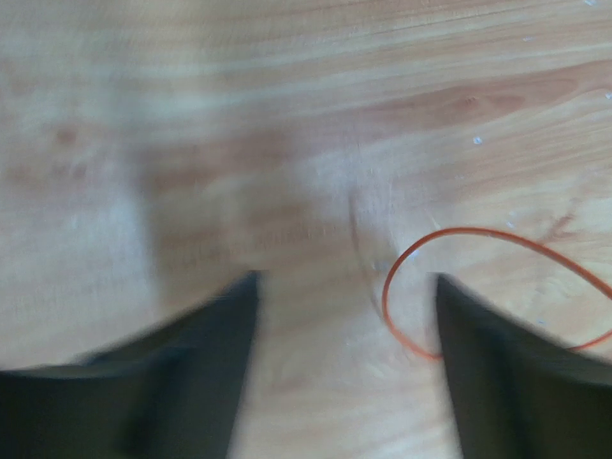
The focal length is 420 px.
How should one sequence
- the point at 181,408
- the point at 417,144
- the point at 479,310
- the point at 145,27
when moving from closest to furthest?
the point at 181,408 < the point at 479,310 < the point at 145,27 < the point at 417,144

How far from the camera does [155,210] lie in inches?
5.70

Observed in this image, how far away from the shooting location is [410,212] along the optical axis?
0.162 meters

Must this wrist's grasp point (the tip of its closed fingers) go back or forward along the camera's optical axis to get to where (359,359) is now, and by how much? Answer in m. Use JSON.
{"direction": "forward", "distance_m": 0.023}

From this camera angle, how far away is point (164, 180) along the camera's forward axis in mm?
144

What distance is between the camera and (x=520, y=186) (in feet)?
0.557

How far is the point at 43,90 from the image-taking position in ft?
0.435

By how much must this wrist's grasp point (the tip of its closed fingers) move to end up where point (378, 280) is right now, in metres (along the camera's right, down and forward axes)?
(0.015, 0.000, 0.017)

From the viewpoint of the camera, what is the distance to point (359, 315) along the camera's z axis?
6.57 inches

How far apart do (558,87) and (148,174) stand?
0.542ft

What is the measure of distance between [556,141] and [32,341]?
0.703 feet

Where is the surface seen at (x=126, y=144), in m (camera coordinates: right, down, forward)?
(-0.057, -0.027, 0.139)

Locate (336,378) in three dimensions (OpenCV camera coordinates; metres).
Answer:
(0.013, 0.062, 0.171)

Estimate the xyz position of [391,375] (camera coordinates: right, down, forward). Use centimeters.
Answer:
(3.7, 6.3, 17.5)

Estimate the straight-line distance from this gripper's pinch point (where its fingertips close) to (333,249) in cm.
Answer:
1.7

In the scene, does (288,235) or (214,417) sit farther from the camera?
(288,235)

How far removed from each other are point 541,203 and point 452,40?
0.080m

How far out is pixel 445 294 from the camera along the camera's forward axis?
0.412ft

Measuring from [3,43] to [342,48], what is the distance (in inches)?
4.00

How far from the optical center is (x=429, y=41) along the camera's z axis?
5.93 inches

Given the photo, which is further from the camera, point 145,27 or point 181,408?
point 145,27

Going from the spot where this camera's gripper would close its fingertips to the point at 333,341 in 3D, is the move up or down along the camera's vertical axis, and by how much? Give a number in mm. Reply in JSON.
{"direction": "down", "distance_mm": 25}

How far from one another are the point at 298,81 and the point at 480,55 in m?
0.073

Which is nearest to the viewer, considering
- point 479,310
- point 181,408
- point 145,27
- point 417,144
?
point 181,408

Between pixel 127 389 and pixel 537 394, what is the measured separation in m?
0.064

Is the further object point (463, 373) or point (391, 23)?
point (391, 23)

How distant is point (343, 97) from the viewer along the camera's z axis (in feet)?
0.489
